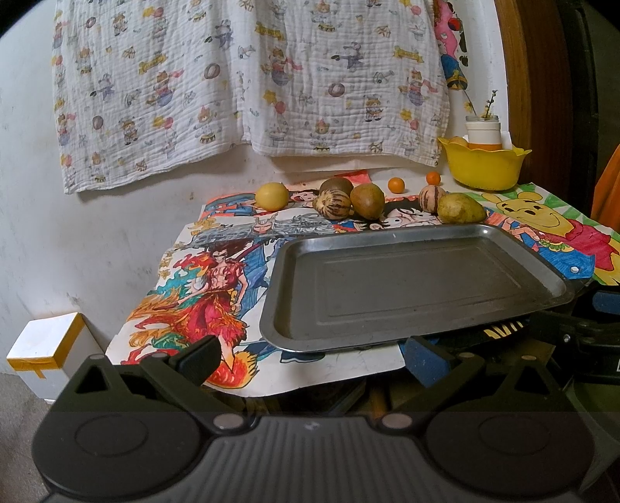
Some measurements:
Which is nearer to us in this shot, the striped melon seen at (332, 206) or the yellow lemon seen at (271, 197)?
The striped melon
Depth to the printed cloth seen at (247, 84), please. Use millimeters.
474 mm
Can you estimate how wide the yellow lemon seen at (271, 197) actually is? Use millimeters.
64 mm
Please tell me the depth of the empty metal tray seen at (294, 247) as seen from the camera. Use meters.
0.369 m
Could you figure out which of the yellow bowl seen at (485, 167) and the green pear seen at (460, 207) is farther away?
The yellow bowl
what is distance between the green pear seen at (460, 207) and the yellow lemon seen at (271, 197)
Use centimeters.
32.7 cm
